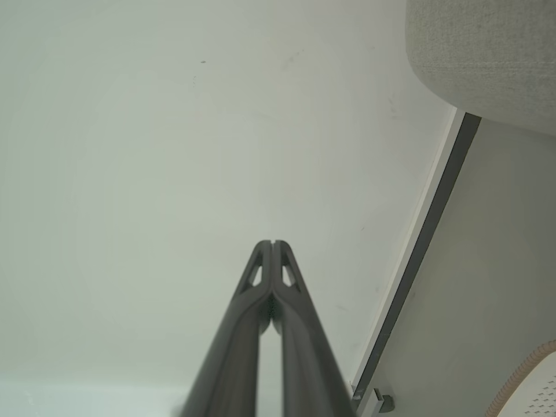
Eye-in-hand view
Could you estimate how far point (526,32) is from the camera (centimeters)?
18.2
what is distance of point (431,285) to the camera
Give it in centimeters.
74.9
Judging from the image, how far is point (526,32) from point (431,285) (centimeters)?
69.9
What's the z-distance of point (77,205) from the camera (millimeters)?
645
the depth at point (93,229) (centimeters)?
67.4
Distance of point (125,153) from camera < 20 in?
no
